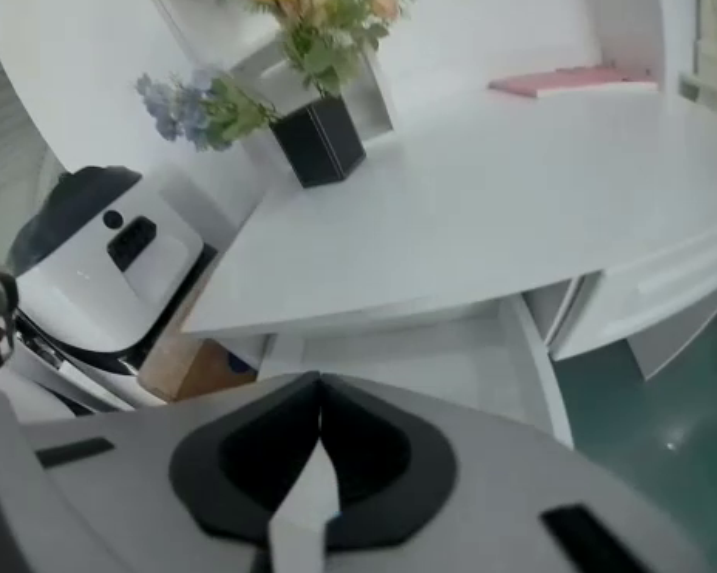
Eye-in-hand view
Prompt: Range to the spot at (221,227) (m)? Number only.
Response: 0.813

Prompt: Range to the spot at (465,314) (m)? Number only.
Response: 0.333

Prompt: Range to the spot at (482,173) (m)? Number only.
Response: 0.222

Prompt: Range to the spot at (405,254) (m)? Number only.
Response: 0.191

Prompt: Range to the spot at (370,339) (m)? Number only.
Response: 0.382

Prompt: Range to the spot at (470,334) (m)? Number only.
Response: 0.325

